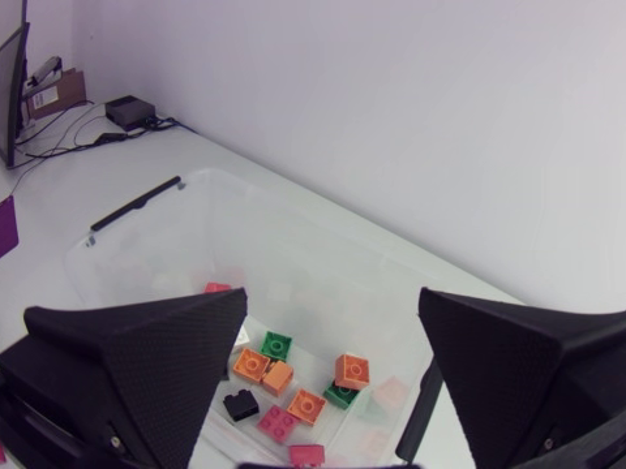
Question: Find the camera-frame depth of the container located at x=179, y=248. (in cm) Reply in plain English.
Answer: The container located at x=179, y=248 appears at a camera distance of 30.2 cm.

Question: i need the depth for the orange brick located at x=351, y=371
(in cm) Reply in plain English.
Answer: In this image, the depth of the orange brick located at x=351, y=371 is roughly 28.1 cm.

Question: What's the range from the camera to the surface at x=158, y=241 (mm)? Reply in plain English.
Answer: The surface at x=158, y=241 has a depth from the camera of 273 mm.

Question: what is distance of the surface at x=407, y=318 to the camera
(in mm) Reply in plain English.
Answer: The surface at x=407, y=318 is at a depth of 243 mm.

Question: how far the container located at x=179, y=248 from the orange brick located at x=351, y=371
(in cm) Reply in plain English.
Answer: The Euclidean distance from the container located at x=179, y=248 to the orange brick located at x=351, y=371 measures 22.4 cm.

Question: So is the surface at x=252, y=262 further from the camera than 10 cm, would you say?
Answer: yes

